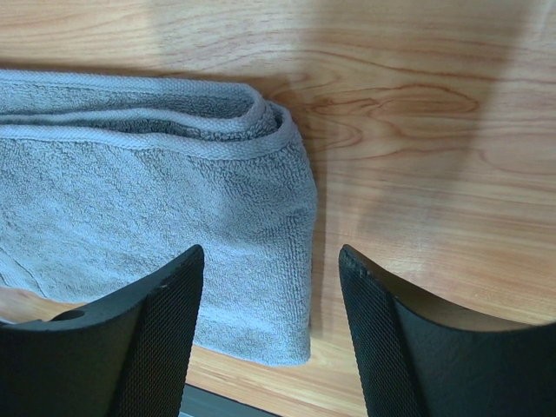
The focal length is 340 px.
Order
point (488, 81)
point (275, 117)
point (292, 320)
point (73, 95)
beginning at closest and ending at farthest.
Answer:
point (488, 81)
point (275, 117)
point (73, 95)
point (292, 320)

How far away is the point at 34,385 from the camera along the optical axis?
49 millimetres

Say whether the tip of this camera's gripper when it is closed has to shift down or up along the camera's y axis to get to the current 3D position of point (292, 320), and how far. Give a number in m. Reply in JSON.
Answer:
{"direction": "down", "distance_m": 0.044}

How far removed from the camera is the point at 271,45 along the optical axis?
0.370 ft

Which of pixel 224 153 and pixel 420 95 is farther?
pixel 224 153

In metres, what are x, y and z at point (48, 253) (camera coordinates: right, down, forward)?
(-0.165, 0.034, 0.244)

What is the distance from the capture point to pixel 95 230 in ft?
0.676

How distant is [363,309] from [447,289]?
0.075 metres

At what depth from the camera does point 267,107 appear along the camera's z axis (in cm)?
12.2

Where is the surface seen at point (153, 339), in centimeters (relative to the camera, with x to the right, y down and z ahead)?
(-3.1, 3.4, 8.7)

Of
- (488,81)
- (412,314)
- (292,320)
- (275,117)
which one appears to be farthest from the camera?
(292,320)

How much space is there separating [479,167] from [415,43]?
0.049 meters

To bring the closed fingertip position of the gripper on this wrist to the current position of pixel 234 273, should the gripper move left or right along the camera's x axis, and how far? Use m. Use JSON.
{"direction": "left", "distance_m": 0.021}

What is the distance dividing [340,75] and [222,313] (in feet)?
0.526

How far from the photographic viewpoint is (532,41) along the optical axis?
0.089m

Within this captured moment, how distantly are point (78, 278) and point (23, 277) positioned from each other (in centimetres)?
6.6

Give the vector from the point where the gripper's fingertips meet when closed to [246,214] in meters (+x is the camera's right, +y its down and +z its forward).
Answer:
(-0.011, -0.017, 0.001)

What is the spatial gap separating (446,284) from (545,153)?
0.076m

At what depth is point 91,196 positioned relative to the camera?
0.184m

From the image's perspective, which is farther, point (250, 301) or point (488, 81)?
point (250, 301)

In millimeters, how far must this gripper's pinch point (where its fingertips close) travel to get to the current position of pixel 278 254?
12

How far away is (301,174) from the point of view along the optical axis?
0.432 feet

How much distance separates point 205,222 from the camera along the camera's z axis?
0.166 m

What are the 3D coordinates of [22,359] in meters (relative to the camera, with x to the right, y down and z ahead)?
(-0.035, 0.021, 0.047)

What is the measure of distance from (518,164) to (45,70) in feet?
0.648

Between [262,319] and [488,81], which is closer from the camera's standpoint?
[488,81]

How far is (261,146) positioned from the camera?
0.126 meters
